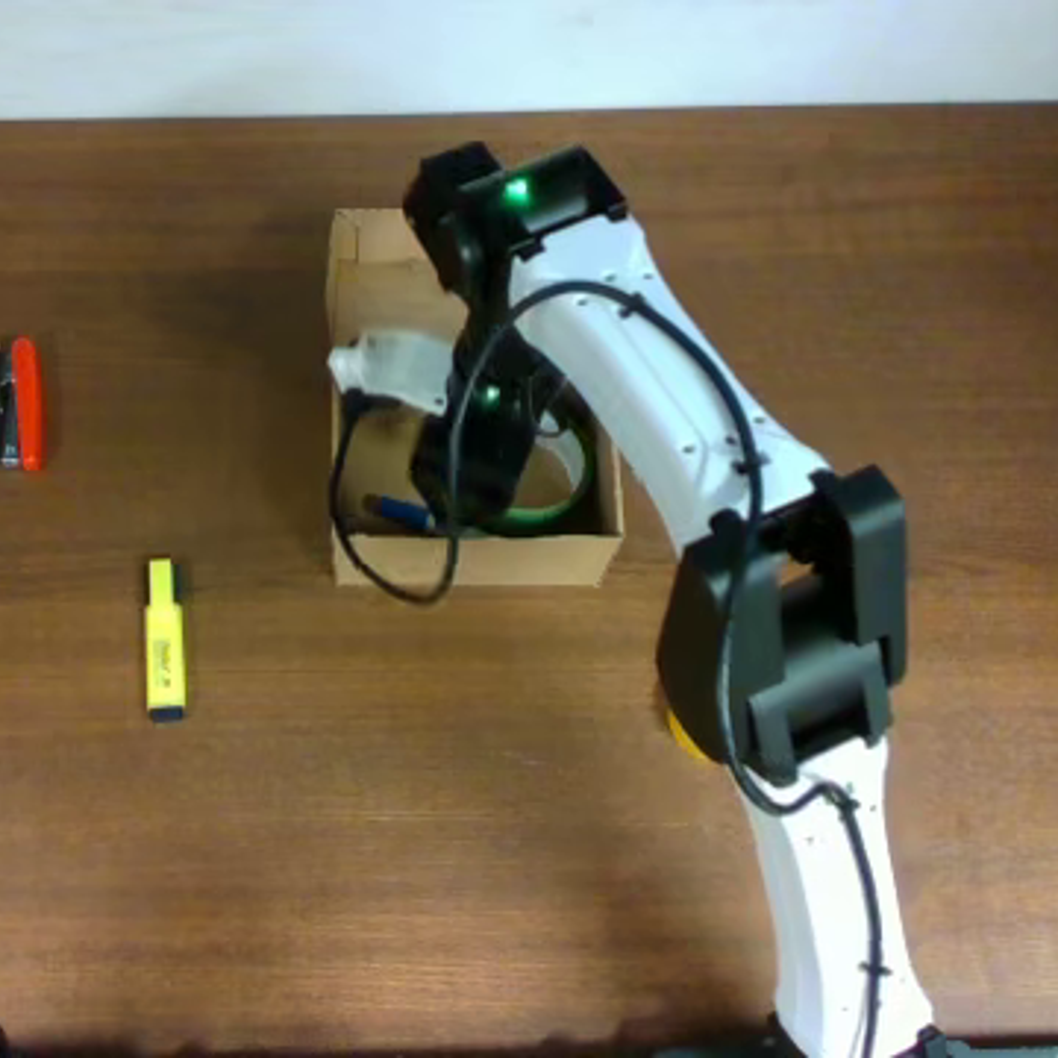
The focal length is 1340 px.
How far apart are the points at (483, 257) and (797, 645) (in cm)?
23.8
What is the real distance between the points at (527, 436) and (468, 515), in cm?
6.9
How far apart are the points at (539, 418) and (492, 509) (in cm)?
6.2
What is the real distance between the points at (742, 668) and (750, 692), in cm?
1.5
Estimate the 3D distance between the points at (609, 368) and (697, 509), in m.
0.085
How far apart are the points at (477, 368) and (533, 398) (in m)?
0.037
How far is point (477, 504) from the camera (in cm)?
80.9
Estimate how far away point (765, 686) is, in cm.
56.4
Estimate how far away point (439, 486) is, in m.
0.808
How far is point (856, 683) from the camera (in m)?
0.584
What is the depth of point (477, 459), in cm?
79.0
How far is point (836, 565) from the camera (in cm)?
60.3
